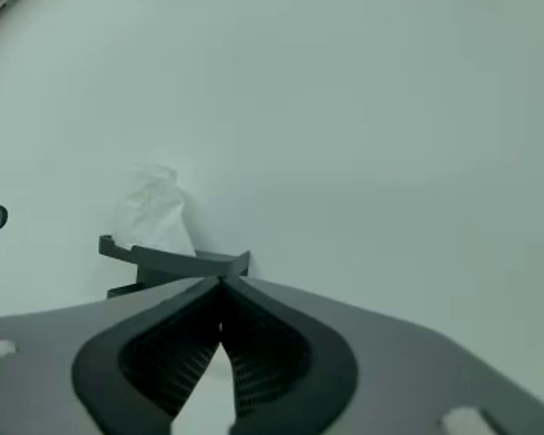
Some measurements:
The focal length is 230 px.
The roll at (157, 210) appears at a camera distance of 27 centimetres.
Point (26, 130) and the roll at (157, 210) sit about 59 centimetres from each other.
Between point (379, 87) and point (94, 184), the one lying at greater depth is point (94, 184).
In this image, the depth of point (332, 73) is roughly 31 centimetres.
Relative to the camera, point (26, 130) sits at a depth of 40 centimetres.
